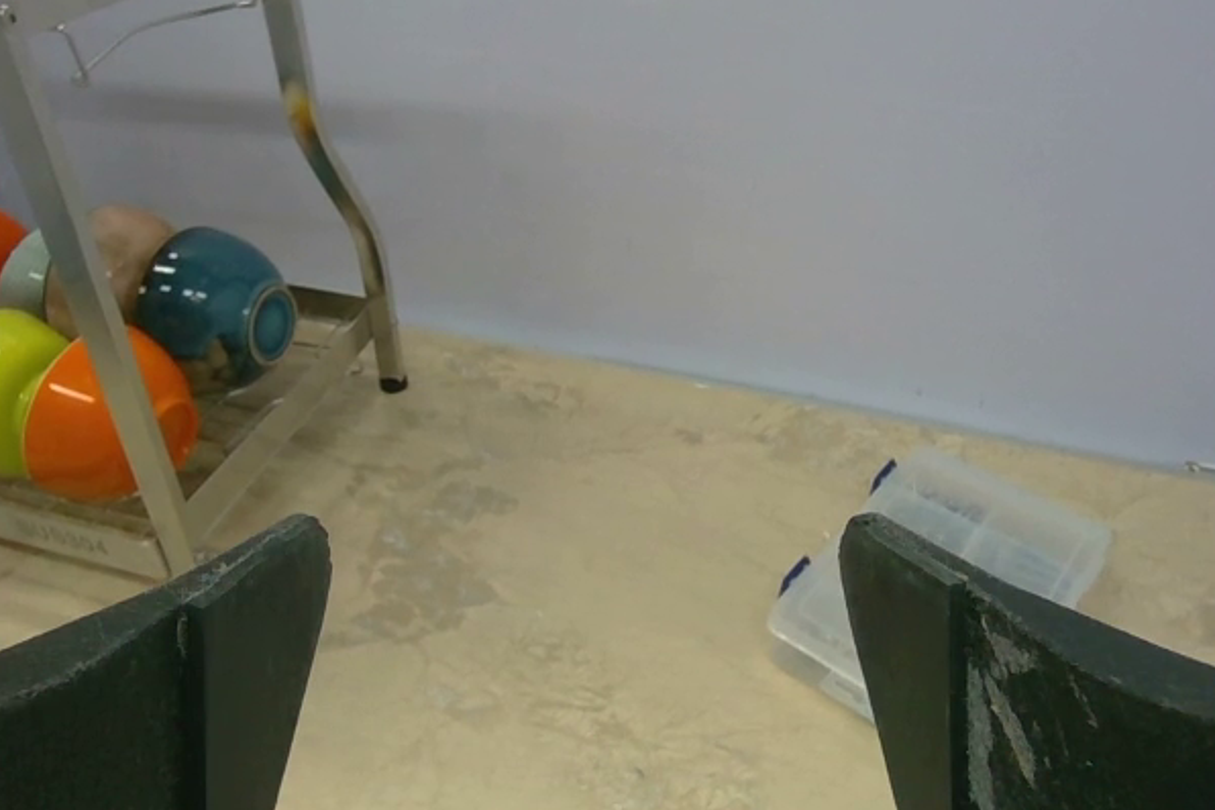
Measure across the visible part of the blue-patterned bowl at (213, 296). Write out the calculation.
Actual span ≈ 10.5 cm
Edges: (163, 247), (268, 366)
Span in the image = √((268 − 163)² + (366 − 247)²) = 159 px
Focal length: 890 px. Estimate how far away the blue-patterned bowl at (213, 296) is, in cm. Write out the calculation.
Depth = focal length × actual span ÷ span in the image = 890 × 10.5 ÷ 159 = 58.8 cm
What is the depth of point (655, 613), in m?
0.560
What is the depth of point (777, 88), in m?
0.627
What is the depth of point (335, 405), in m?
0.723
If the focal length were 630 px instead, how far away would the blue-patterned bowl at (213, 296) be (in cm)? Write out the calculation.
Depth = focal length × actual span ÷ span in the image = 630 × 10.5 ÷ 159 = 41.6 cm
